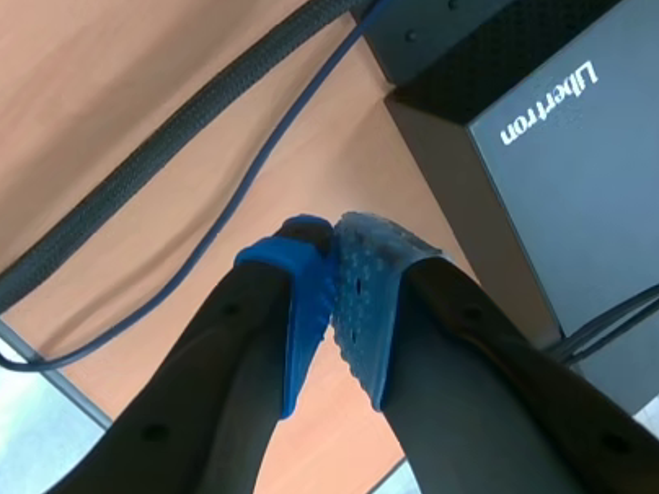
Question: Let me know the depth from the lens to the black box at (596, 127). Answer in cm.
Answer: approximately 32.2 centimeters

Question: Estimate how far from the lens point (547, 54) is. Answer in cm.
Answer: approximately 30.1 centimeters

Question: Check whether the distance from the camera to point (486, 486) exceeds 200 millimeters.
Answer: no

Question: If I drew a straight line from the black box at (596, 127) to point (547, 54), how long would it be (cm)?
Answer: approximately 4.8 centimeters

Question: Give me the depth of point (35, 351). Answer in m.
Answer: approximately 0.324 meters

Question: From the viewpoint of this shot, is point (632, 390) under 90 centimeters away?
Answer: yes

